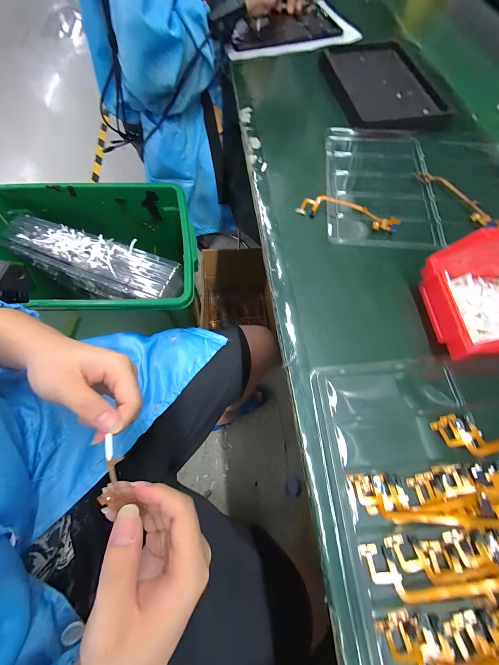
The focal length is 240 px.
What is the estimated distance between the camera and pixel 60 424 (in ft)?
1.002

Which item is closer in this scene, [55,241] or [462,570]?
[462,570]

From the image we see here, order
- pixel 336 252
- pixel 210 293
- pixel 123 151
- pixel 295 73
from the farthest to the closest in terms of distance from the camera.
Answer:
1. pixel 123 151
2. pixel 210 293
3. pixel 295 73
4. pixel 336 252

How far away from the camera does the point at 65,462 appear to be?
0.287 metres

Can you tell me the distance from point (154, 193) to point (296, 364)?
0.526 m

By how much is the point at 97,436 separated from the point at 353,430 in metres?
0.311

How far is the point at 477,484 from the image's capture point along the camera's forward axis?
0.199m

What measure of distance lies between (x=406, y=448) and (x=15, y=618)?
0.363 metres

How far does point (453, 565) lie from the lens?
181 mm

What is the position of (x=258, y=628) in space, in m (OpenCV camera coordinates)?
(0.012, 0.402, 0.328)

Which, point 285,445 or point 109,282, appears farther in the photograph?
point 285,445

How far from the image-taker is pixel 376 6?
0.641 metres

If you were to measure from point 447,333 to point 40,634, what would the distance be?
1.609ft

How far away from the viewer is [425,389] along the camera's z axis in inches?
9.14

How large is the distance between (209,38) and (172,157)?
0.218 m

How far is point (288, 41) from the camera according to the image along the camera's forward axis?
20.56 inches

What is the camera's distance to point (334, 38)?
0.529m

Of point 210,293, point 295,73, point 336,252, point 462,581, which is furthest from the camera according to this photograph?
point 210,293

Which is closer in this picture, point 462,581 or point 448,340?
point 462,581

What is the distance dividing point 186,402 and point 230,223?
1.794 feet

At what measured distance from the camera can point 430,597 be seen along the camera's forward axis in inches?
6.75

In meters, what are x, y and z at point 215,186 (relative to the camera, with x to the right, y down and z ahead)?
(-0.089, -0.390, 0.641)

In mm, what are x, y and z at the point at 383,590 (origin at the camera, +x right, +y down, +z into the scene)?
(98, 188, 176)
